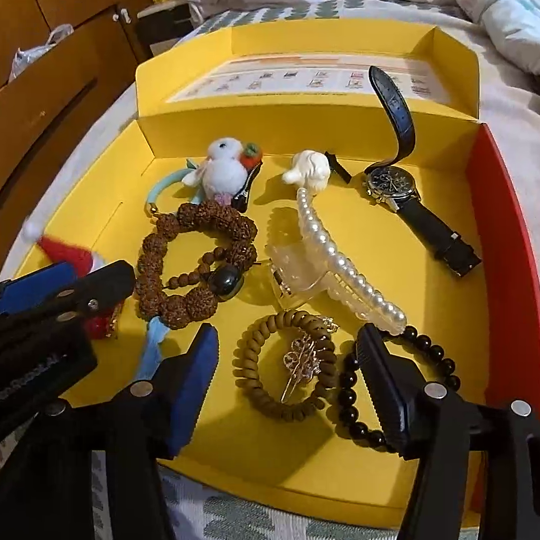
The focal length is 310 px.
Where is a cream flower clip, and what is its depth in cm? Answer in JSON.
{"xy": [311, 169], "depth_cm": 20.7}
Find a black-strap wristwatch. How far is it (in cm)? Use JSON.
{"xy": [396, 182], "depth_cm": 21.8}
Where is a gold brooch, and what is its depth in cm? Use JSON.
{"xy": [303, 362], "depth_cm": 15.2}
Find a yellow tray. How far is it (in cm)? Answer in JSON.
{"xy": [241, 472], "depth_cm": 12.8}
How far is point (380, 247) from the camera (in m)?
0.196
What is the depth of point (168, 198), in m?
0.261
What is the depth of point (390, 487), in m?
0.113
